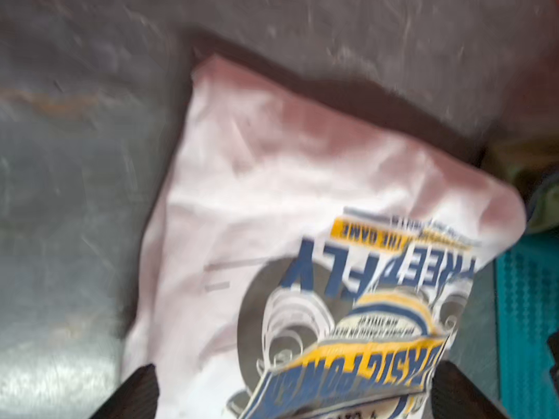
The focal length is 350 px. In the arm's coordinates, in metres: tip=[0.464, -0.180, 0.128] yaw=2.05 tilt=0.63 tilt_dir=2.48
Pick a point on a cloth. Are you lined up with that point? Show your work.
Cloth: at (321, 235)
Where the gripper would land, going straight down: (180, 251)
Error right in the picture ~ 0.076 m
Error up in the picture ~ -0.003 m
Picture right, in the arm's axes = (cos(yaw), sin(yaw)) = (cos(2.05), sin(2.05)) = (-0.461, 0.887)
Picture up, in the arm's axes = (-sin(yaw), cos(yaw)) = (-0.887, -0.461)
Move = error right * picture right + error up * picture up = 0.076 * (-0.461, 0.887) + (-0.003) * (-0.887, -0.461) = (-0.032, 0.069) m
New position = tip + move = (0.464, -0.180) + (-0.032, 0.069) = (0.432, -0.111) m
Distance to move = sqrt((-0.032)**2 + 0.069**2) = 0.076 m
Lined up (within 0.02 m)? 0.076 >= 0.02, so no
